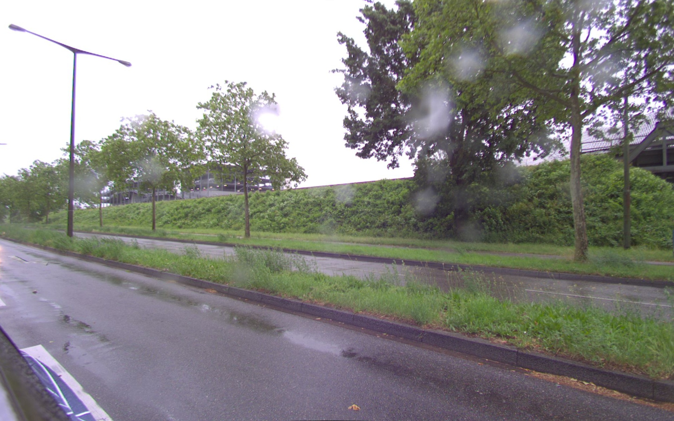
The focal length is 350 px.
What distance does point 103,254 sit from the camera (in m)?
12.0

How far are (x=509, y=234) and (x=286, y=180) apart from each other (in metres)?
15.6

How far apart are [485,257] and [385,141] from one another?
1455 cm

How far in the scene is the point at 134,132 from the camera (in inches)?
1313

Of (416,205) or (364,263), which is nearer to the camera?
(364,263)

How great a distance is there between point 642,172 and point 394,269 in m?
21.0

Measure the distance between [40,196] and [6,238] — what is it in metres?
45.1

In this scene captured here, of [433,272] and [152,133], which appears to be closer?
[433,272]

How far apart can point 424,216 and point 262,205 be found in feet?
92.5

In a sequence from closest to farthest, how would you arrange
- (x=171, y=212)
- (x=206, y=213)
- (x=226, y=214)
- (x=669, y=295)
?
(x=669, y=295) < (x=226, y=214) < (x=206, y=213) < (x=171, y=212)

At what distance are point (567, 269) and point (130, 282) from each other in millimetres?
12458

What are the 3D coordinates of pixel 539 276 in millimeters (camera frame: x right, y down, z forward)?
(6073, 1912, 10230)

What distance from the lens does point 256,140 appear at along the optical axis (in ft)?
70.1

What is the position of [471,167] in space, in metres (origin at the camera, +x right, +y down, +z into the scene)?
(7.59, -2.18, 18.95)

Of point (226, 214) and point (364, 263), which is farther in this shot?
point (226, 214)

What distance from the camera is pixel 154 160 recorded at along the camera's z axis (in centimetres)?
2951

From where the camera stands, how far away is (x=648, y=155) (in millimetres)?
25372

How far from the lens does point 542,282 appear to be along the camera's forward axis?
33.8 ft

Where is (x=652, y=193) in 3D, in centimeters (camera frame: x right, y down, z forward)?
(1837, -87, 2005)

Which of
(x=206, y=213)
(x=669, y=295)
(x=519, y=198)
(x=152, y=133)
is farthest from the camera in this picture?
(x=206, y=213)

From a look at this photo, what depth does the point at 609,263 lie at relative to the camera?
34.0 feet

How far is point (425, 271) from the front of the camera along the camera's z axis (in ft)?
36.0

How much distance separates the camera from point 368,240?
25.1 metres
